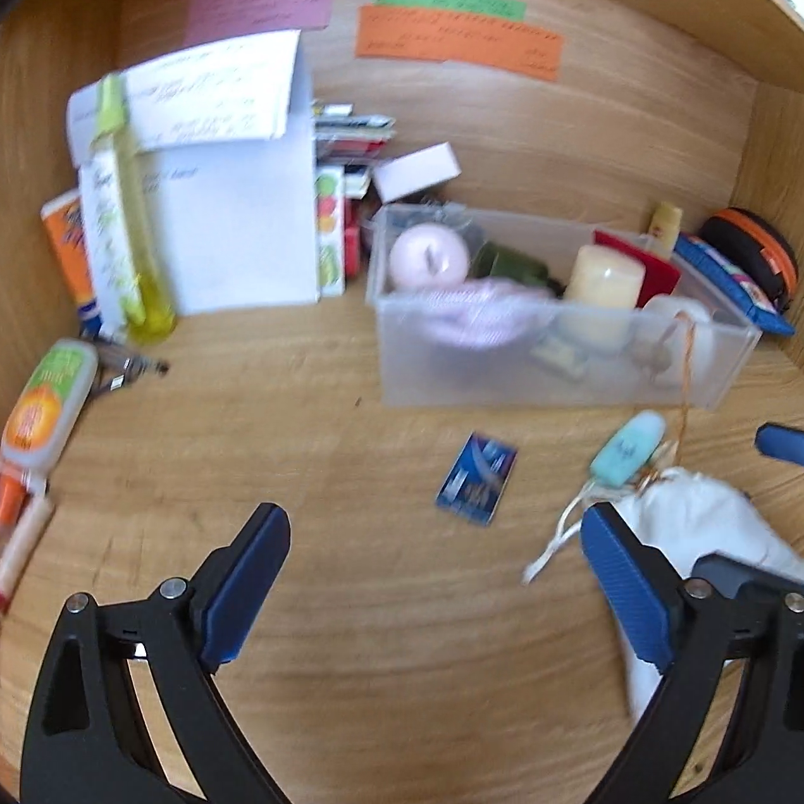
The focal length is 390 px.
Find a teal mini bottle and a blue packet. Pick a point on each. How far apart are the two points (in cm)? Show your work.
Teal mini bottle: pixel (627, 446), depth ≈ 19.9 cm
Blue packet: pixel (478, 478), depth ≈ 18.5 cm
Gap in the image plane ≈ 8.8 cm
Depth gap = 19.9 - 18.5 = 1.4 cm
Distance = √(gap in the image plane² + depth gap²) = √(8.8² + 1.4²) = 8.9 cm
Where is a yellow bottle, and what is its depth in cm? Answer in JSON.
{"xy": [140, 269], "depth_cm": 21.8}
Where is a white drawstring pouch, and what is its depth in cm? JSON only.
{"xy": [709, 517], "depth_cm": 13.3}
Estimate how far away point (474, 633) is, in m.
0.136
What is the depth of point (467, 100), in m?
0.310
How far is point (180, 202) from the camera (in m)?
0.223
